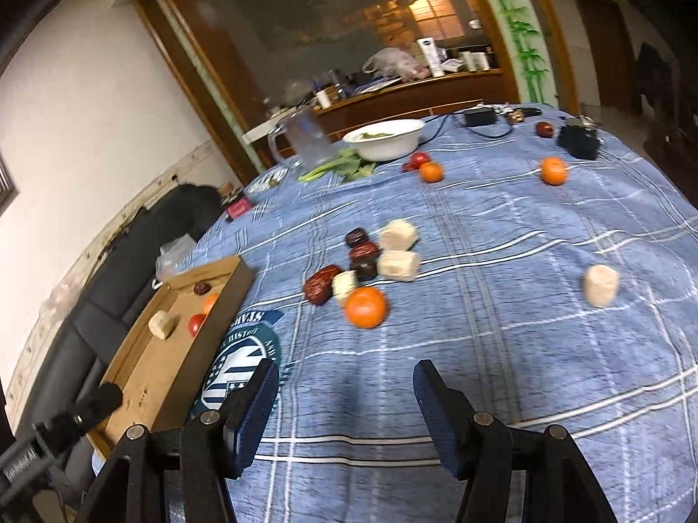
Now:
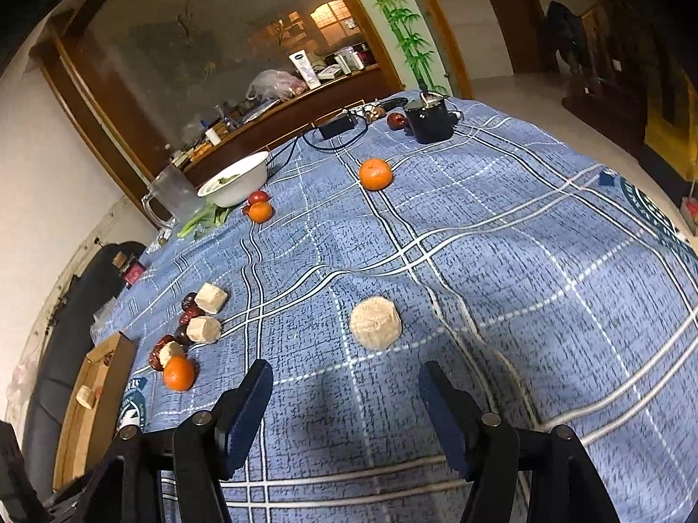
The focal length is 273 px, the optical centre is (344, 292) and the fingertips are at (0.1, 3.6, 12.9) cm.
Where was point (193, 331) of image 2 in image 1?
[394, 263]
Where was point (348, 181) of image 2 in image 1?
[522, 169]
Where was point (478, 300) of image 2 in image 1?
[652, 286]
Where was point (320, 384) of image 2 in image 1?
[561, 329]
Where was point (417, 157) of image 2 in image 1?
[581, 168]
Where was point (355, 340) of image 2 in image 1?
[581, 297]
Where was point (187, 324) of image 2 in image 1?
[375, 256]
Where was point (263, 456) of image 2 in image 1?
[508, 398]
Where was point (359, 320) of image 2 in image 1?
[596, 279]
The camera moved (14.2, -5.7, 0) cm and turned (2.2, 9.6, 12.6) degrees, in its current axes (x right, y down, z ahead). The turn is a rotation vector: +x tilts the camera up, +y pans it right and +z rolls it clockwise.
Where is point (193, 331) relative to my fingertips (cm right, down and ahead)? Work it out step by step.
Match in image 1: (394, 263)
Lens distortion: too large to triangulate
Estimated depth ≈ 23.0 cm
Right of the camera ≈ -14.4 cm
Down from the camera ≈ 3.8 cm
Offset = (right, down, depth) − fingertips = (-14.4, 3.8, 23.0) − (0.1, 3.6, 12.9) = (-14.5, 0.2, 10.1) cm
Between the fingers? no
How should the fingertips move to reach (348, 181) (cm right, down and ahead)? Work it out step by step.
Match in image 1: (522, 169)
Lens distortion: too large to triangulate
Estimated depth ≈ 31.5 cm
Right of the camera ≈ 0.5 cm
Down from the camera ≈ -13.7 cm
Offset = (right, down, depth) − fingertips = (0.5, -13.7, 31.5) − (0.1, 3.6, 12.9) = (0.4, -17.3, 18.6) cm
Between the fingers? no
